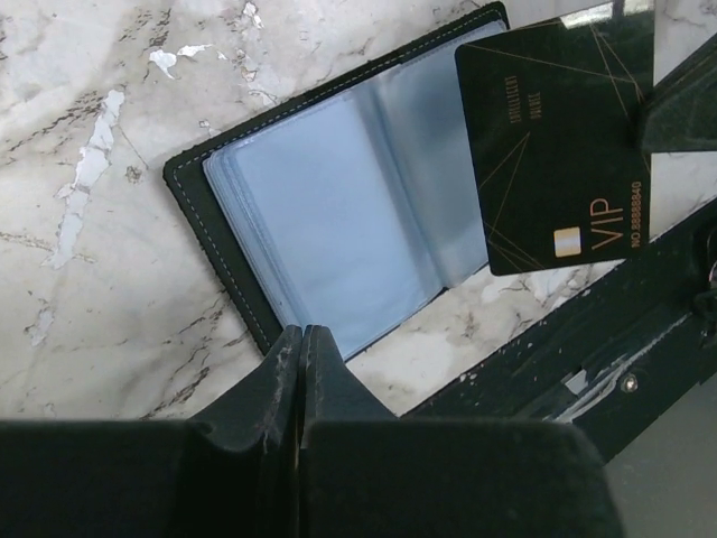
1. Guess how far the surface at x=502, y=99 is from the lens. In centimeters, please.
15.4 centimetres
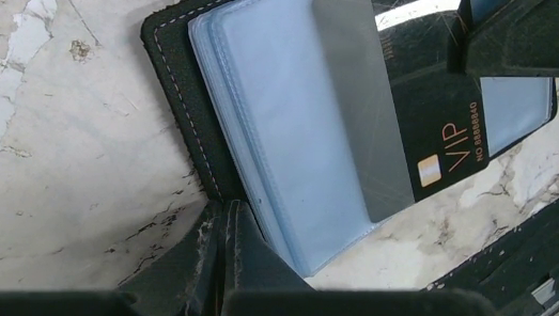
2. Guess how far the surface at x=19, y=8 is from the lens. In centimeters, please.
11.0 centimetres
